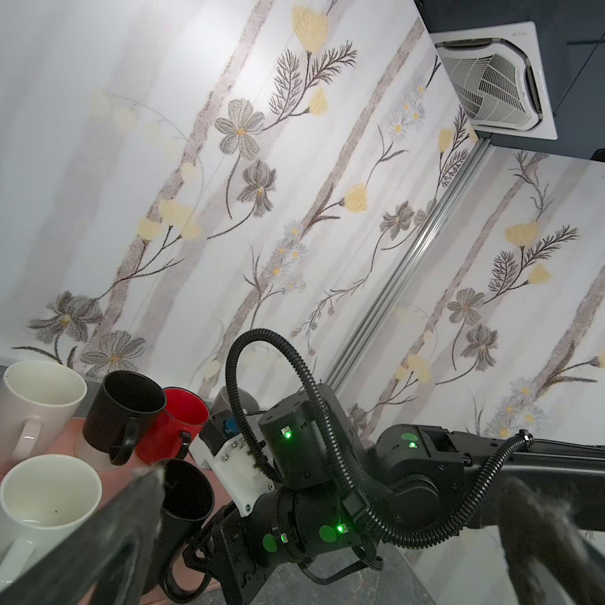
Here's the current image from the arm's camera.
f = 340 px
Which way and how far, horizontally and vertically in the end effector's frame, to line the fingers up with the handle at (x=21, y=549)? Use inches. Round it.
10 left; 8 down
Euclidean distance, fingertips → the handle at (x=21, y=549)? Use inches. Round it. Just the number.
13
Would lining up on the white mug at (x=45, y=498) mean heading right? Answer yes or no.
No.
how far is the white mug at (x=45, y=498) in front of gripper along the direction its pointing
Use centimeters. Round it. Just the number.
16
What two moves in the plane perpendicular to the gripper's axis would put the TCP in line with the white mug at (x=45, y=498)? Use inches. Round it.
11 left; 9 down
